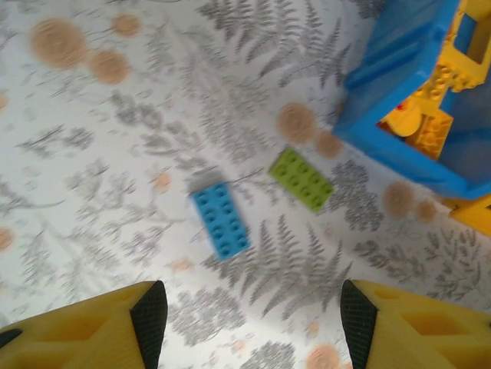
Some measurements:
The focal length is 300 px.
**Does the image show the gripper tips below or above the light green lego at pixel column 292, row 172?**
Below

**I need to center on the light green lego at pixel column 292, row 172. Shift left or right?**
Right

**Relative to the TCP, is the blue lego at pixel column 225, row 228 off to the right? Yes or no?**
No

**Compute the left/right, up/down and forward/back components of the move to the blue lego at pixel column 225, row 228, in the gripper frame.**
2.2 cm left, 7.7 cm down, 15.0 cm forward

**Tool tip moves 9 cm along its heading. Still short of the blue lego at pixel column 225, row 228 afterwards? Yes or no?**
Yes

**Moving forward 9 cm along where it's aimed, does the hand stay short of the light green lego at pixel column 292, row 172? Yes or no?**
Yes

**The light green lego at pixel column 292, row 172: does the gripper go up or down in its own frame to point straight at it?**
Down

